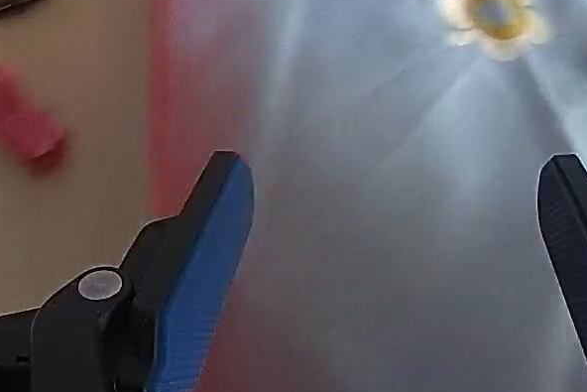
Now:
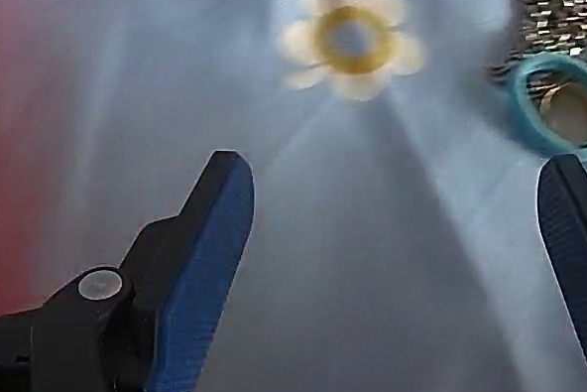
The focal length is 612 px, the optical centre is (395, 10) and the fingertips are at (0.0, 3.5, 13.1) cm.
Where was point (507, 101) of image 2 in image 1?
out of view
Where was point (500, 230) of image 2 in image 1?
out of view
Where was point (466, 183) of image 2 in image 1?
out of view
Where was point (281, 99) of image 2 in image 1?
[442, 52]
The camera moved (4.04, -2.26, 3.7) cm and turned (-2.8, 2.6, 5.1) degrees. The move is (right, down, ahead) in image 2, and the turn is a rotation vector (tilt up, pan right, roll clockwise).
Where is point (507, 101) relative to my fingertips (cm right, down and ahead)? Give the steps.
In image 1: out of view, so can't triangulate
Depth ≈ 19.4 cm
Right of the camera = (x − centre x) × depth ÷ focal length = (507 − 395) × 19.4 ÷ 612 = 3.6 cm
Down from the camera = (y − centre y) × depth ÷ focal length = (101 − 10) × 19.4 ÷ 612 = 2.9 cm
From the fingertips = (right, down, depth) − fingertips = (3.6, 2.9, 19.4) − (0.0, 3.5, 13.1) = (3.6, -0.6, 6.3) cm
Between the fingers? no
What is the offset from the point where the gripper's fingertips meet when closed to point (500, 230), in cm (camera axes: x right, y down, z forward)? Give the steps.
In image 1: out of view, so can't triangulate
Depth ≈ 16.4 cm
Right of the camera ≈ 3.0 cm
Down from the camera ≈ 6.2 cm
From the fingertips = (right, down, depth) − fingertips = (3.0, 6.2, 16.4) − (0.0, 3.5, 13.1) = (3.0, 2.7, 3.3) cm
Between the fingers? no
